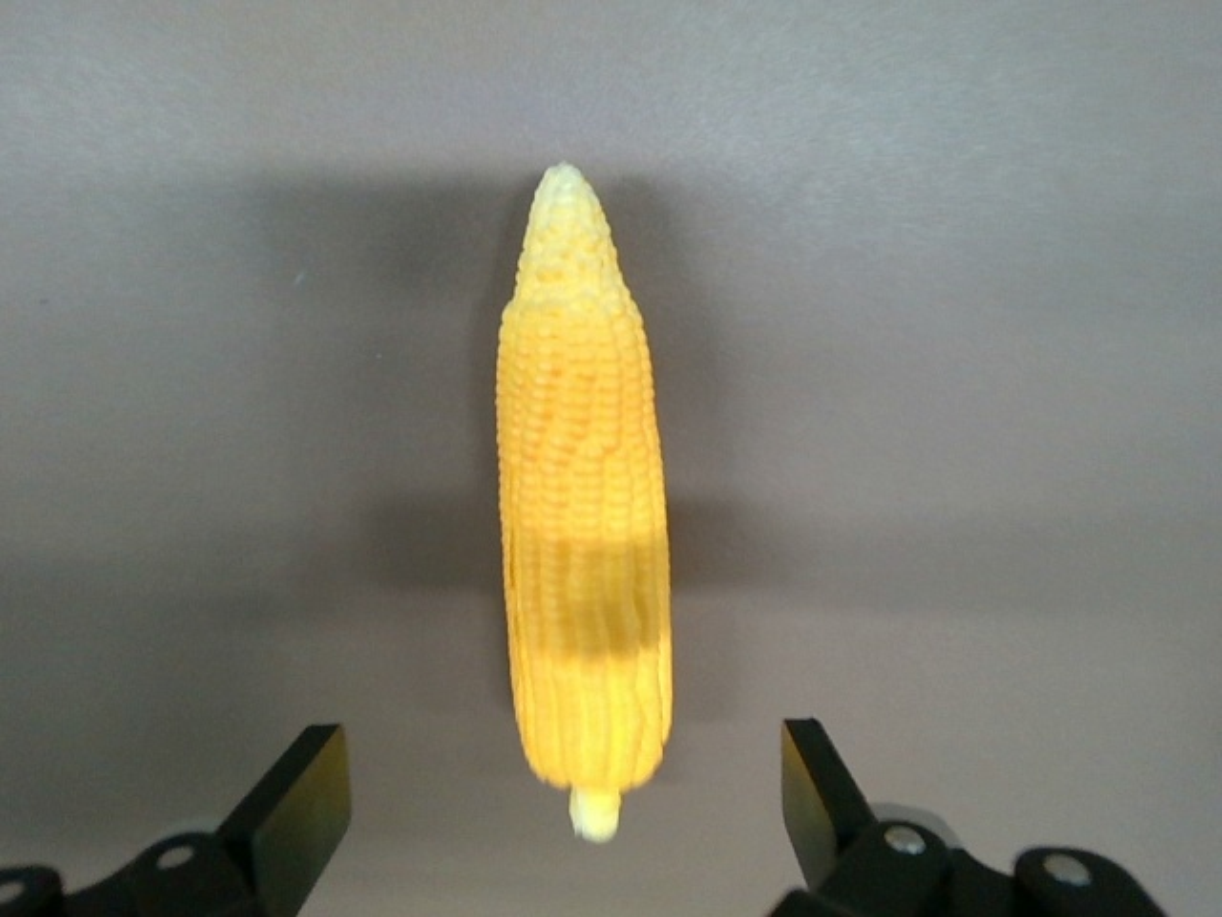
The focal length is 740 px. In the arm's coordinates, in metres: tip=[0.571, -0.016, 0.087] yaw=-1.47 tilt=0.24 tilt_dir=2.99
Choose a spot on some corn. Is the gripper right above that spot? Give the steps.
Corn: pixel (579, 449)
Going straight down, the gripper lands at: (583, 628)
Gap right in the picture ≈ 0.000 m
Gap up in the picture ≈ 0.051 m
Picture right, in the arm's axes = (cos(yaw), sin(yaw)) = (cos(-1.47), sin(-1.47)) = (0.101, -0.995)
Picture up, in the arm's axes = (-sin(yaw), cos(yaw)) = (0.995, 0.101)
Move = gap right × picture right + gap up × picture up = 0.000 × (0.101, -0.995) + 0.051 × (0.995, 0.101) = (0.051, 0.005) m
Target = tip + move = (0.571, -0.016) + (0.051, 0.005) = (0.622, -0.011) m
Distance to move = √(0.051² + 0.005²) = 0.051 m
Lined up (within 0.02 m)? 0.051 ≥ 0.02, so no
